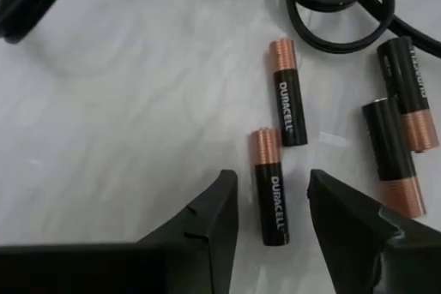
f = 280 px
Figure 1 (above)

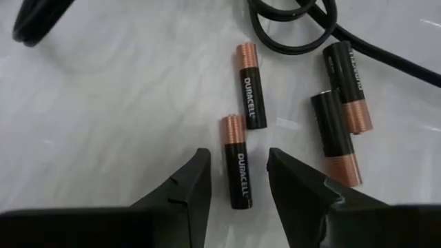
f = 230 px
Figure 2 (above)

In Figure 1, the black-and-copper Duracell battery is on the right.
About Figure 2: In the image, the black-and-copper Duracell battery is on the right.
